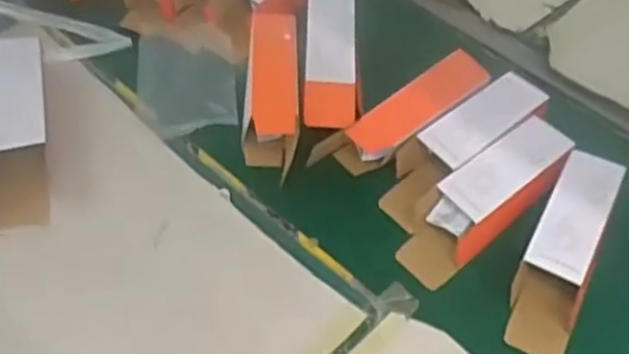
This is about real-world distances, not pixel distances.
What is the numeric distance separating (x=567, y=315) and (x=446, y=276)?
13.0 cm

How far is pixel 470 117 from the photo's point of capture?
2.933ft

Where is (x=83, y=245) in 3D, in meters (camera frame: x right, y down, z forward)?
(-0.253, 0.075, 0.816)

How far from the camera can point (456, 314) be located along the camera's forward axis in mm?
800

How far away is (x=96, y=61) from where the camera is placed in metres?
0.99

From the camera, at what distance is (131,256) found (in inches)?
31.80

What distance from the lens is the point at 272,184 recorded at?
885 mm

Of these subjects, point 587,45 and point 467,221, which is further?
point 587,45

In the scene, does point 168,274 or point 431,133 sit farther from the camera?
point 431,133

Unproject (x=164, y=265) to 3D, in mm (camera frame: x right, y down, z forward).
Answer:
(-159, 95, 797)

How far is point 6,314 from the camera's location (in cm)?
76.6

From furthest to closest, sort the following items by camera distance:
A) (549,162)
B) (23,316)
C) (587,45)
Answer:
1. (587,45)
2. (549,162)
3. (23,316)

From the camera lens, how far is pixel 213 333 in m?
0.74

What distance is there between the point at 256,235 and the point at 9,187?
0.925ft

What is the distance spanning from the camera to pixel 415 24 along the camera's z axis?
1.11 meters

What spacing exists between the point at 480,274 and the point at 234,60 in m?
0.45

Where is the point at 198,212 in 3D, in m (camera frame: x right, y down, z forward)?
(-0.130, 0.039, 0.837)

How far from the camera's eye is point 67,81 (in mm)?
954

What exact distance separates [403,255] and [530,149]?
0.662 feet

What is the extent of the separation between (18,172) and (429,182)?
1.524 feet

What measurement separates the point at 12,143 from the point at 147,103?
179 mm

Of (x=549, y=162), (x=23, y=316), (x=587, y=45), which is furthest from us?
(x=587, y=45)
